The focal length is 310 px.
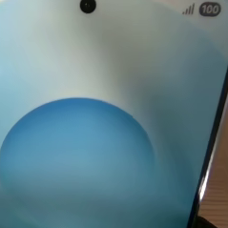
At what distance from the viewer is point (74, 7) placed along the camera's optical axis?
64 millimetres

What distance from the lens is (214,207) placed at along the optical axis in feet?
0.557

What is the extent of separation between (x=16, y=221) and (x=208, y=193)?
0.115 meters

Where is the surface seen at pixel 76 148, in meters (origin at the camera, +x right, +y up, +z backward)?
(-0.009, -0.008, -0.076)

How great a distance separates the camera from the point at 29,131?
72 millimetres

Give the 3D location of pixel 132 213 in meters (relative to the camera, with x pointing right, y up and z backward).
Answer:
(0.005, -0.027, -0.085)

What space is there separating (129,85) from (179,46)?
0.046 feet

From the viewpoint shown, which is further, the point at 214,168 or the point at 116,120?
the point at 214,168

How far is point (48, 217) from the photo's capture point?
0.266 feet

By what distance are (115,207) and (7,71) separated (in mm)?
46

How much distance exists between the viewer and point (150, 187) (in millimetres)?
84

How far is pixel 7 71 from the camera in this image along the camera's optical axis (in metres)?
0.067

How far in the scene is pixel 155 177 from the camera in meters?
0.083

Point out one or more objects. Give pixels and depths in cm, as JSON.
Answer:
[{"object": "phone", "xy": [81, 122], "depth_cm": 7.4}]

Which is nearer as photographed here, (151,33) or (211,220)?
(151,33)

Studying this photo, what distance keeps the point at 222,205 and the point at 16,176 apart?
0.424 feet

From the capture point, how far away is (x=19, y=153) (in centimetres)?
7.4
